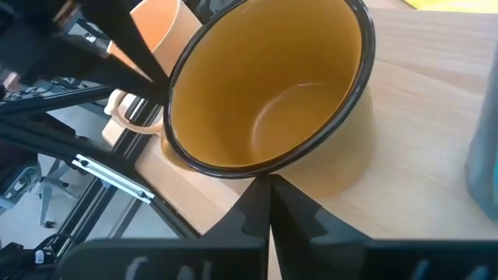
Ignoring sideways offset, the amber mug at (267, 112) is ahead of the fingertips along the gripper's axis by 109 mm.
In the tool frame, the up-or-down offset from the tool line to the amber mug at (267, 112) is 3 mm up.
